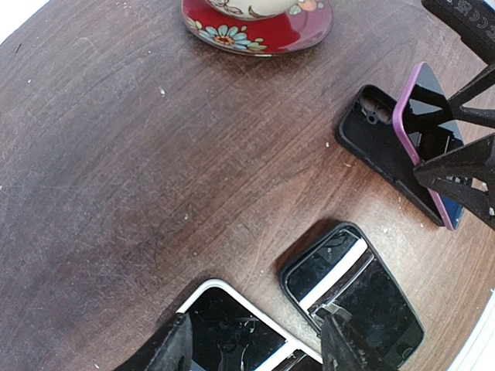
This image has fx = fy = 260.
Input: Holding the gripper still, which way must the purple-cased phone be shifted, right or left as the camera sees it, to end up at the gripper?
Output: left
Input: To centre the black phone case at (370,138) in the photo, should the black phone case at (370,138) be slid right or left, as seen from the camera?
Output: left
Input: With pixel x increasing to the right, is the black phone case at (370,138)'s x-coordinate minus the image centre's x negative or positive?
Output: positive
